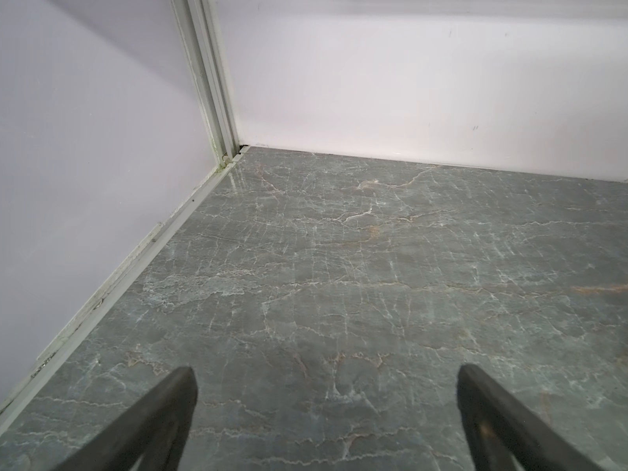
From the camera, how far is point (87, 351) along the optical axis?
21.6 centimetres

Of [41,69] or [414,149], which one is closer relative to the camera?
[41,69]

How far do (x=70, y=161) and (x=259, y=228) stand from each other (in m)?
0.187

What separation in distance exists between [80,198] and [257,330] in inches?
8.71

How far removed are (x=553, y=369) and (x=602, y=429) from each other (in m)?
0.036

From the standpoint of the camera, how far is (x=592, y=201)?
1.039 feet

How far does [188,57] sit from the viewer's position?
1.246 ft

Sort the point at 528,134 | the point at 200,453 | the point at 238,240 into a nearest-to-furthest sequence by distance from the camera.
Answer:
the point at 200,453, the point at 238,240, the point at 528,134

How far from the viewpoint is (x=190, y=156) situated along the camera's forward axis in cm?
40.5

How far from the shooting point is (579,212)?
0.304 m

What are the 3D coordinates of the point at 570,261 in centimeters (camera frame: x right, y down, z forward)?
(25.3, 2.4, 25.5)

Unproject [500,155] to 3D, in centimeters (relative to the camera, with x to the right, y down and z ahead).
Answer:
(28.7, -11.5, 39.8)

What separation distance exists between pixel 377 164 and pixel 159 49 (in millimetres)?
321

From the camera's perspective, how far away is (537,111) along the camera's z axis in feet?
1.157

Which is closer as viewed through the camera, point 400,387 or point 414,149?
point 400,387

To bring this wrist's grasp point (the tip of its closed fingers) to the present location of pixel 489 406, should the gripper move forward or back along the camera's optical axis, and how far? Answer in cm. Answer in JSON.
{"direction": "back", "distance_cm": 1.8}

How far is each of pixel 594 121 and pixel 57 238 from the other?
25.25 inches

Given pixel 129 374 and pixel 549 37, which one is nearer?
pixel 129 374

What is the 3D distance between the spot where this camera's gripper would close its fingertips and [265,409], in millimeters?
111

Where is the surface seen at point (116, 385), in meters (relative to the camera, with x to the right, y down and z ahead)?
(-0.144, 0.102, 0.197)

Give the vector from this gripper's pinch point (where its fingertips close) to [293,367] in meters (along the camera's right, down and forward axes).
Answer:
(-0.016, 0.042, 0.105)

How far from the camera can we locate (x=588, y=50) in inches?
11.97

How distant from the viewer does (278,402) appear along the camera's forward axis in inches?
7.24

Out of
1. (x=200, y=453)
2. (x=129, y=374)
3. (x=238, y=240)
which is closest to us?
(x=200, y=453)

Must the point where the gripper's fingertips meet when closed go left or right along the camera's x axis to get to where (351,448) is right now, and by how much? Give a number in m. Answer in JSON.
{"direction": "right", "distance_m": 0.022}

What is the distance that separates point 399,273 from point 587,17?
350 millimetres

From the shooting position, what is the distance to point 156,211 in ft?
1.168
